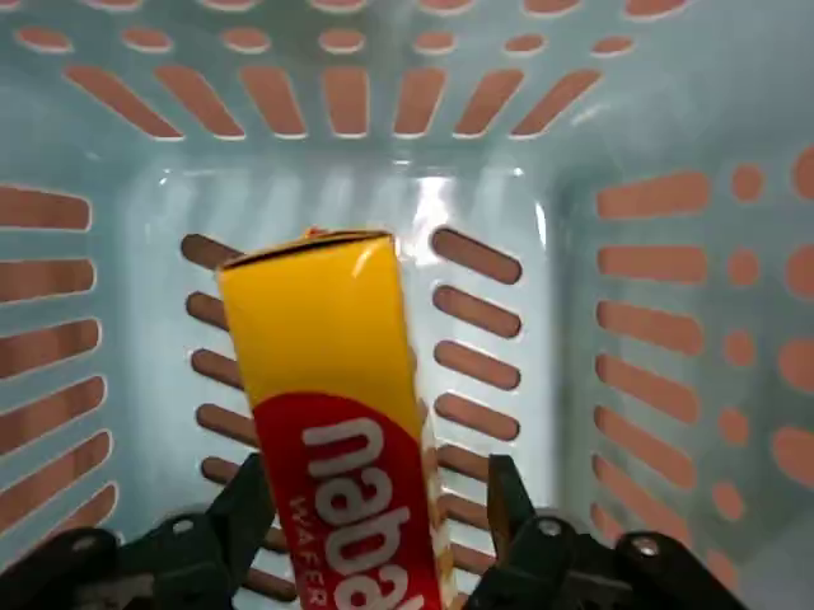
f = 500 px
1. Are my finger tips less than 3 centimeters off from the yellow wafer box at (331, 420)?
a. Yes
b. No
b.
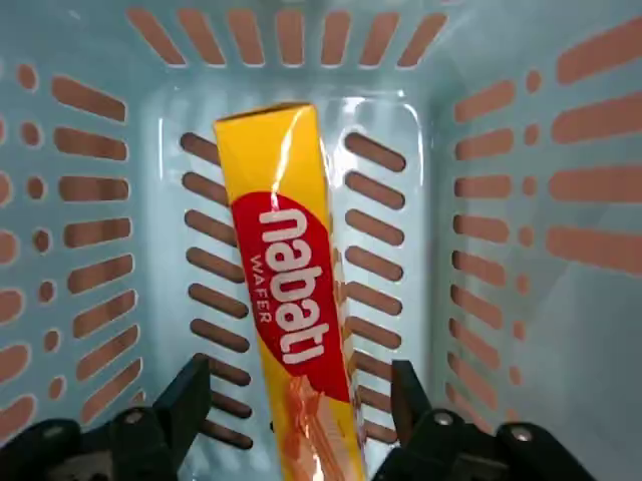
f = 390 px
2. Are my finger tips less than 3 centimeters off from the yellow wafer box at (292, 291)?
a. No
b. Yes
a.
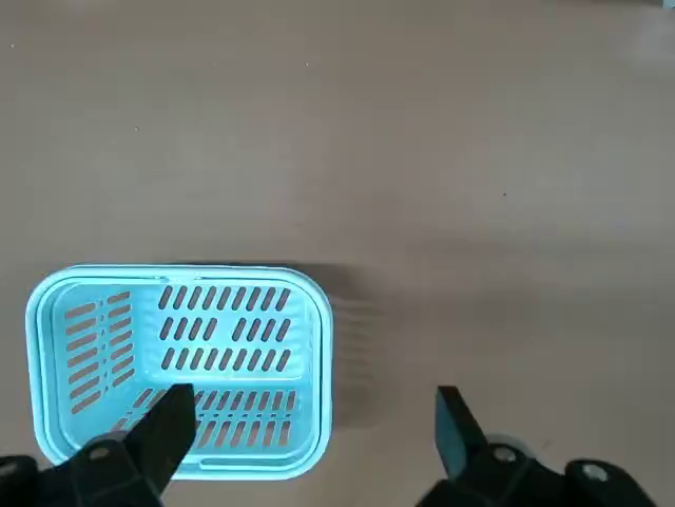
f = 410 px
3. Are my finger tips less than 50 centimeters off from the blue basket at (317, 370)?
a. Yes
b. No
a.
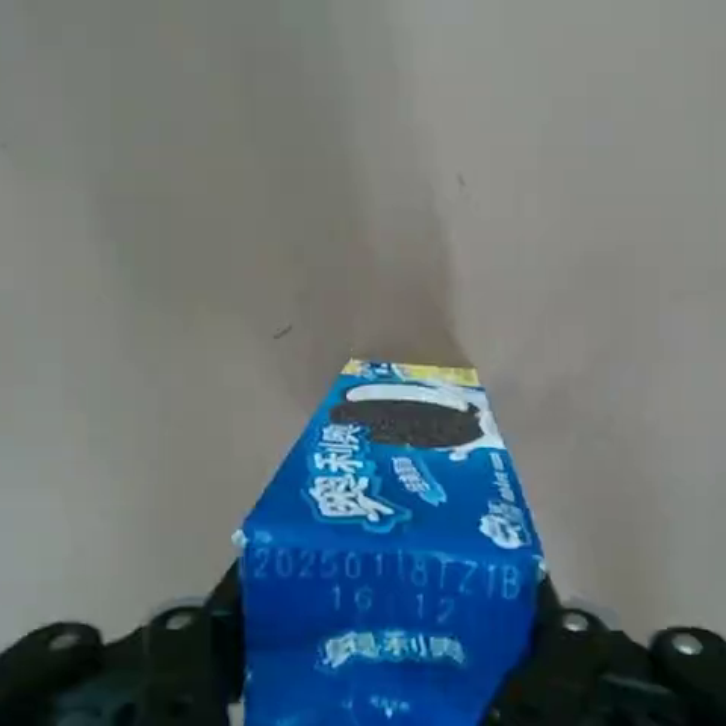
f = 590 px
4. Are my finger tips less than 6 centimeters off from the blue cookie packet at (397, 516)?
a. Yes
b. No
a.
